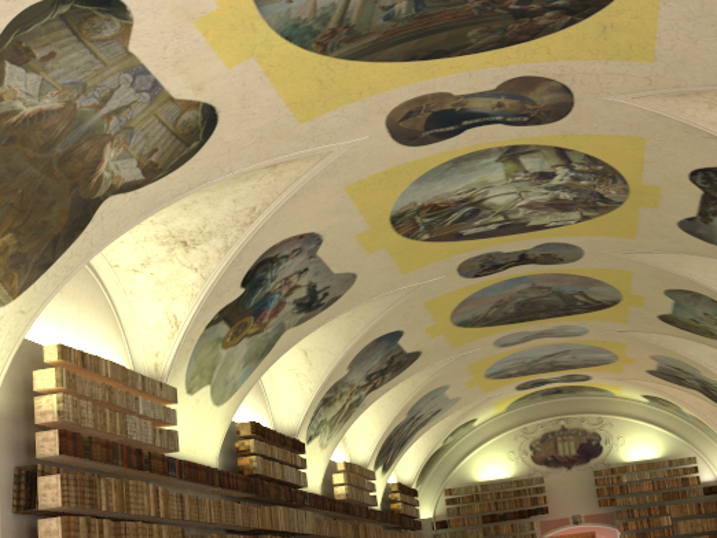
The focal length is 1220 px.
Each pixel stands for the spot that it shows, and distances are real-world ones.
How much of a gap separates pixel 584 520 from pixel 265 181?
27896 millimetres

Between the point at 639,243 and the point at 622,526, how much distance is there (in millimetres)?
20305

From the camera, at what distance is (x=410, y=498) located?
124 ft

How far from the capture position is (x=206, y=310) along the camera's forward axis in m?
17.8

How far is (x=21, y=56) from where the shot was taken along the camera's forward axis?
10718mm

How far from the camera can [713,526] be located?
39092 millimetres

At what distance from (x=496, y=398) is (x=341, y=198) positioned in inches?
888

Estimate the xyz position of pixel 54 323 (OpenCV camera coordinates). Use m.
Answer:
(-3.80, 0.68, 15.34)

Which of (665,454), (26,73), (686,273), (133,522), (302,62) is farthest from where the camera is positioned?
(665,454)

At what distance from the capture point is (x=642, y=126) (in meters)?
16.1

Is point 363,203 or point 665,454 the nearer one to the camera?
point 363,203

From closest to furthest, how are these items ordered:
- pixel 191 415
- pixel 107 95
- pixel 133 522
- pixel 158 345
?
pixel 107 95
pixel 133 522
pixel 158 345
pixel 191 415

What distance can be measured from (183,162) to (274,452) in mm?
9548

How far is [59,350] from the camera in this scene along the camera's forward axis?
13.8 meters

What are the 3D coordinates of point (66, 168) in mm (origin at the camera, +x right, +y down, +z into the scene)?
(-2974, -1030, 12525)

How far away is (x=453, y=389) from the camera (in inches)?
1349

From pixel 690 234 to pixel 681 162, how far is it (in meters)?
3.55

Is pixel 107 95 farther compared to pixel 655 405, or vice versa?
pixel 655 405

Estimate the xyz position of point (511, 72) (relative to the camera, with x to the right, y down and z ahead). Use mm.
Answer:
(1838, -2363, 14554)

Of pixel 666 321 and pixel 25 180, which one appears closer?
pixel 25 180

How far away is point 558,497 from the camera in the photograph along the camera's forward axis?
41.1 m

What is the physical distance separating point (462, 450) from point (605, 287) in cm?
1760

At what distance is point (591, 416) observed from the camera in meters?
41.5
